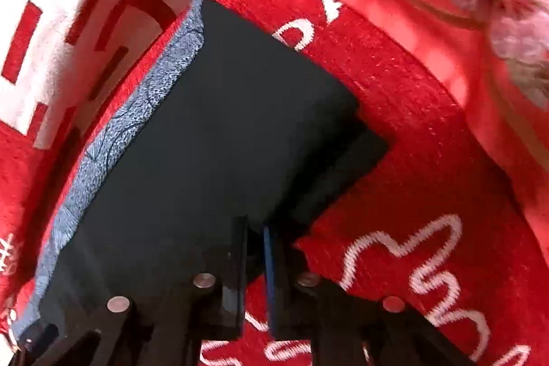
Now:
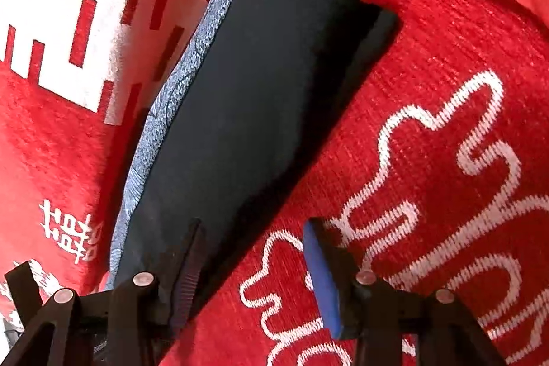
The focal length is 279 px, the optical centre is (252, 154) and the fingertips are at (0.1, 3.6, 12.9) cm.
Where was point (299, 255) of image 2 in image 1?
[259, 334]
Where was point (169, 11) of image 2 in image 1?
[118, 31]
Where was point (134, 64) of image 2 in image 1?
[71, 88]
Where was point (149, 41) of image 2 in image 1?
[90, 63]
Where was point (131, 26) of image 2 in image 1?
[76, 46]
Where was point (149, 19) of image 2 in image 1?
[96, 39]
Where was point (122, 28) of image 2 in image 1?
[66, 47]
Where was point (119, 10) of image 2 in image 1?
[66, 26]
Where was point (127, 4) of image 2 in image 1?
[76, 21]
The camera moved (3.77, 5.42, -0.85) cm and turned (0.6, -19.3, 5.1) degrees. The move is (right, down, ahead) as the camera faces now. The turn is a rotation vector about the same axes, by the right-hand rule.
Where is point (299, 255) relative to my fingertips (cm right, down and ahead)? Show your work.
Same point in image 1: (259, 334)
Lens distortion: too large to triangulate
Estimated depth ≈ 14.1 cm
Right of the camera ≈ 2.5 cm
Down from the camera ≈ 5.4 cm
Offset = (right, down, depth) - fingertips = (2.5, 5.4, 14.1) - (0.1, 3.6, 12.9) = (2.4, 1.8, 1.2) cm
Would closing now pinch that exact spot? no
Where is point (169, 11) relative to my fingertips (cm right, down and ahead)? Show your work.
Same point in image 1: (118, 31)
Lens distortion: too large to triangulate
Estimated depth ≈ 27.6 cm
Right of the camera ≈ -9.5 cm
Down from the camera ≈ -16.2 cm
Offset = (right, down, depth) - fingertips = (-9.5, -16.2, 27.6) - (0.1, 3.6, 12.9) = (-9.6, -19.8, 14.7) cm
Would closing now pinch that exact spot? no
